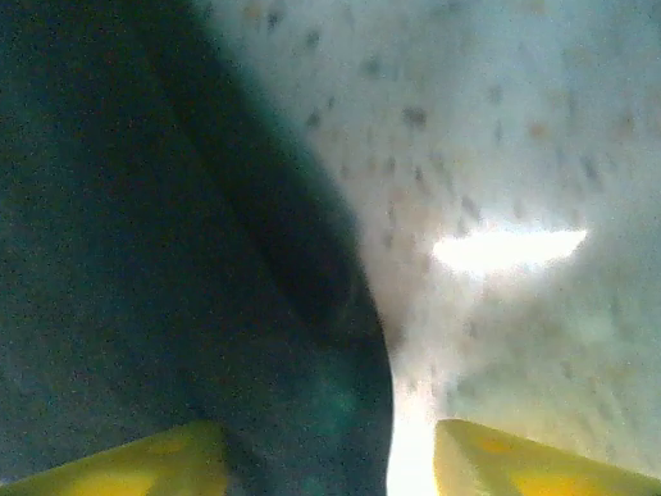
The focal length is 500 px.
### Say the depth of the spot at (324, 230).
approx. 76mm

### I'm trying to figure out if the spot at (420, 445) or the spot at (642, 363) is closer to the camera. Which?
the spot at (642, 363)

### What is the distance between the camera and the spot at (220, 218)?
approx. 77mm

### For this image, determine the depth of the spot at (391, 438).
approx. 99mm

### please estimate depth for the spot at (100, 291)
approx. 87mm

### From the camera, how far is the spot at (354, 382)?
approx. 88mm

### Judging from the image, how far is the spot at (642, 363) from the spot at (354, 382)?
approx. 44mm

